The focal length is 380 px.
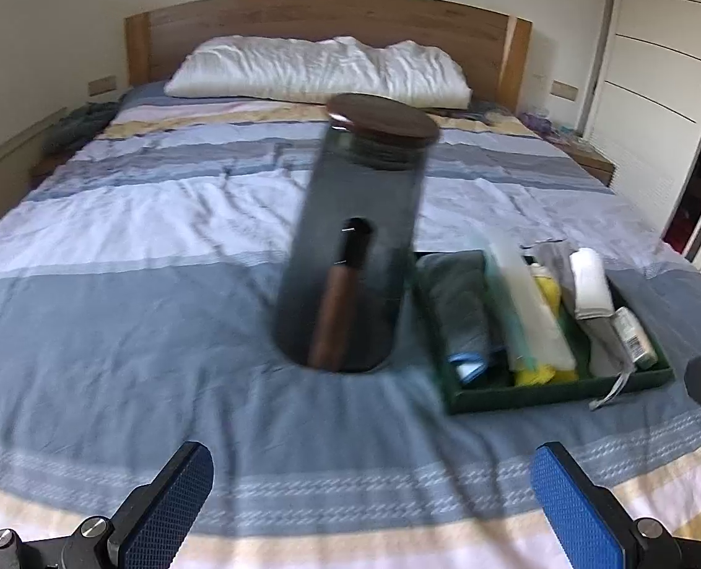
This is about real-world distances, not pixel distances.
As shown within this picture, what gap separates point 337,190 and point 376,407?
178 millimetres

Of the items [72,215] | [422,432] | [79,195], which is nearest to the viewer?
[422,432]

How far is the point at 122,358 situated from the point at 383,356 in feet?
0.85

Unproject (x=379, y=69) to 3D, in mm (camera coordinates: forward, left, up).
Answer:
(1158, -84, 723)

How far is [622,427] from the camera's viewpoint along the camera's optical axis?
0.29m

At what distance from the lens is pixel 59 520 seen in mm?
203

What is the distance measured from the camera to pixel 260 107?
118.4 centimetres

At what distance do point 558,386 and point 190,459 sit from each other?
0.31m

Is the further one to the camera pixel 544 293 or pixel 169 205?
pixel 169 205

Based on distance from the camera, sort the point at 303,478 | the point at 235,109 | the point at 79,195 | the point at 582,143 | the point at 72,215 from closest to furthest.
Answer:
1. the point at 303,478
2. the point at 72,215
3. the point at 79,195
4. the point at 235,109
5. the point at 582,143

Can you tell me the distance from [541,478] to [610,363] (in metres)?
0.33

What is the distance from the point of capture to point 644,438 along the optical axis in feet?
0.92

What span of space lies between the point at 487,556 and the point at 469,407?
12.8 centimetres

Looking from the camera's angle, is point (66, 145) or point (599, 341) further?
point (66, 145)

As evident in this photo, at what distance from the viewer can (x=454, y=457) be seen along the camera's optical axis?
0.905 feet

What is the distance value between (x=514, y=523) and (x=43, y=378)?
46.9 centimetres

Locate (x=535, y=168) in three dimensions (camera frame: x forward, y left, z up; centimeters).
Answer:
(87.8, -45.6, 30.8)

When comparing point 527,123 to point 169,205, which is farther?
point 527,123

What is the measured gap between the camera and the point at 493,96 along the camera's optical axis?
1.58 m

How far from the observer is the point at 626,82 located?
1.37 m

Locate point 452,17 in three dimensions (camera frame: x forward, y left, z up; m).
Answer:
(1.367, -0.413, 1.190)

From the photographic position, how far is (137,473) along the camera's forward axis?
249 mm

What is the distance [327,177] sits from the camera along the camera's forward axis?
0.898 ft
